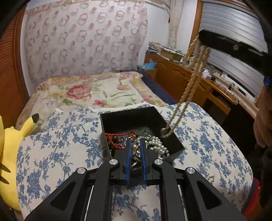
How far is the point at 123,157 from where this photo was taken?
0.287 feet

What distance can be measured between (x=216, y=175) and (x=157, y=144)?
0.629 ft

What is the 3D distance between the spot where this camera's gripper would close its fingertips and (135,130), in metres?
0.127

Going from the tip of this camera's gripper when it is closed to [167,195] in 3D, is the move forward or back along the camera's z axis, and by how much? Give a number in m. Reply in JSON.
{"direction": "back", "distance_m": 0.084}

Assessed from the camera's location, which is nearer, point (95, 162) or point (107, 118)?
point (95, 162)

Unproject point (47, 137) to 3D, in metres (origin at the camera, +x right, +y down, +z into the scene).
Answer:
(-0.222, 0.055, 0.190)

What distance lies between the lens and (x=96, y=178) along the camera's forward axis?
0.192 ft

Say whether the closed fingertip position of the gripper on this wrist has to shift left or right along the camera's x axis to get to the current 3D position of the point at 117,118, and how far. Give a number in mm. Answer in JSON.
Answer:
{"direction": "left", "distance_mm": 40}

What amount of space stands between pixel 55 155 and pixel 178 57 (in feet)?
6.228

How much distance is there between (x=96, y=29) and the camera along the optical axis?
121.2cm

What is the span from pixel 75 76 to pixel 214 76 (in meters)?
1.972

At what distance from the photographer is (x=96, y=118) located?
0.604m

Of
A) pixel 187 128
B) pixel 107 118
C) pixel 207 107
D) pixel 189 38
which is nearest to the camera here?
pixel 107 118

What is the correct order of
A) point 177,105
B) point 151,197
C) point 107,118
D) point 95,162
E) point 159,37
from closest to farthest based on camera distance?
1. point 151,197
2. point 95,162
3. point 107,118
4. point 177,105
5. point 159,37

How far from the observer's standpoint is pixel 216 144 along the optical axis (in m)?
0.259

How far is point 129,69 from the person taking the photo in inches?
78.75

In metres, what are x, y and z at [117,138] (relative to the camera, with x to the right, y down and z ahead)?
(-0.036, 0.046, 0.207)

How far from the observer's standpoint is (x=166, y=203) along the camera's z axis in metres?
0.040

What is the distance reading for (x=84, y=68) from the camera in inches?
62.38

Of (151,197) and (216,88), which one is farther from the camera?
(216,88)

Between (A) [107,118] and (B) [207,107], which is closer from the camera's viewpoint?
(A) [107,118]

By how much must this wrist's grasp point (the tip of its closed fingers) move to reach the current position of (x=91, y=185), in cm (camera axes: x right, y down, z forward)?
(-3.3, 1.7, -7.0)

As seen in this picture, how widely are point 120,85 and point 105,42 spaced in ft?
3.688

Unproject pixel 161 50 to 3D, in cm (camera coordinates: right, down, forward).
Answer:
(45.6, -114.8, 156.1)

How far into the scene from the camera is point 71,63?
4.581 ft

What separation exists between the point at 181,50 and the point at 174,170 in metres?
2.184

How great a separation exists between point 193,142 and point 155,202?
0.191 metres
